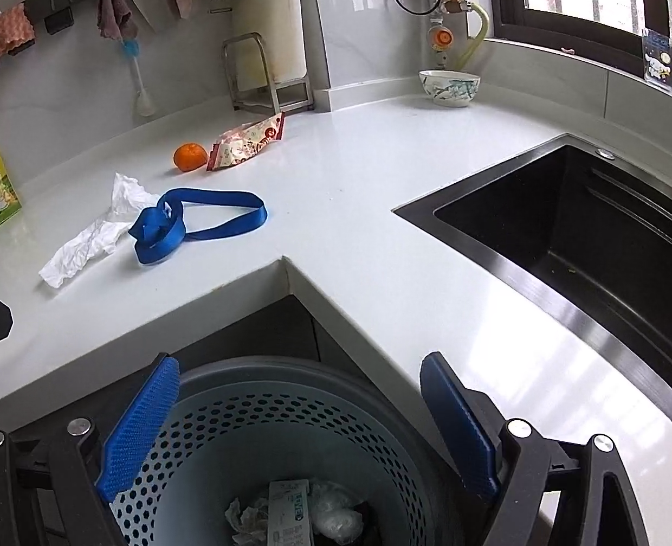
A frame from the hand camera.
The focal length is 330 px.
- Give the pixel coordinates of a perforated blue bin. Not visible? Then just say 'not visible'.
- <277, 426>
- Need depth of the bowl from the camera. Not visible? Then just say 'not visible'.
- 19.2 inches
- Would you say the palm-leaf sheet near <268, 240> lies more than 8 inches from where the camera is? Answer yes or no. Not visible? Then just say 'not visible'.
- not visible
